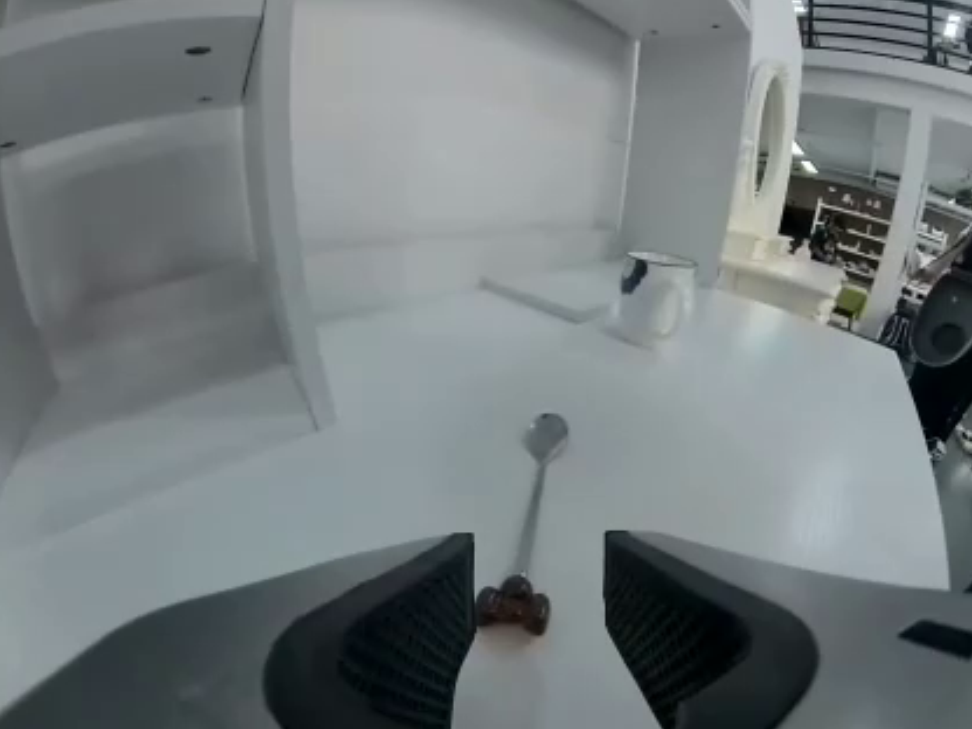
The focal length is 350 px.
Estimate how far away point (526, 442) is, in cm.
22.1
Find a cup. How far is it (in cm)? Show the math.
Position in the image: (657, 288)
Opposite edges: (645, 345), (664, 253)
Size in the image = √((664 - 645)² + (345 - 253)²) = 94 px
True size ≈ 9.4 cm
Distance = focal length × true size / size in the image = 350 × 9.4 / 94 = 35.0 cm
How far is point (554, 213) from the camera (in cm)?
62.8
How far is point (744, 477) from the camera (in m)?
0.203
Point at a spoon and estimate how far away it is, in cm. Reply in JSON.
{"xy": [512, 603], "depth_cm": 12.2}
